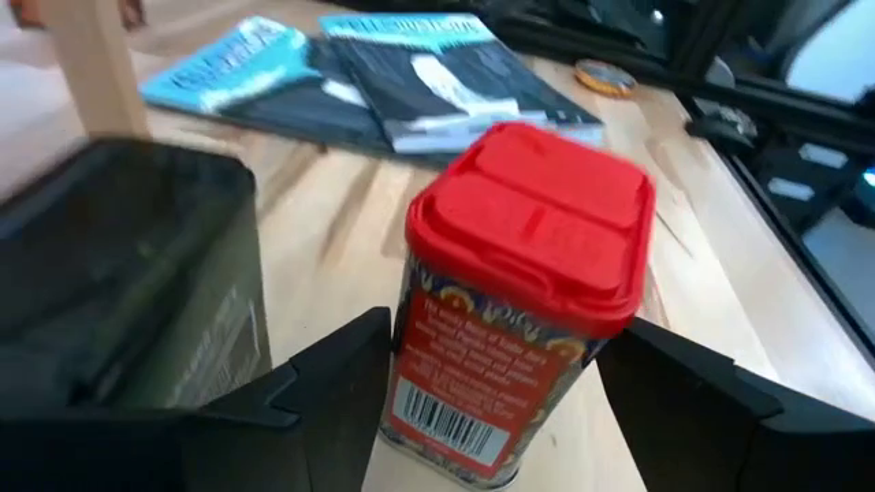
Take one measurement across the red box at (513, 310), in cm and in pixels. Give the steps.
Actual span: about 3.8 cm
Edges: (405, 270), (604, 344)
Span in the image = sqrt((604 - 405)^2 + (344 - 270)^2) = 212 px
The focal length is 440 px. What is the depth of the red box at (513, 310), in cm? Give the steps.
Distance from the camera = focal length * actual span / span in the image = 440 * 3.8 / 212 = 7.9 cm
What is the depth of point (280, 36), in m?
0.354
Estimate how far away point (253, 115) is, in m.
0.257
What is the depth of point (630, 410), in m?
0.086
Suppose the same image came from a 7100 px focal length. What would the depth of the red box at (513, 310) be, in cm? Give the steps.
Distance from the camera = focal length * actual span / span in the image = 7100 * 3.8 / 212 = 127.3 cm
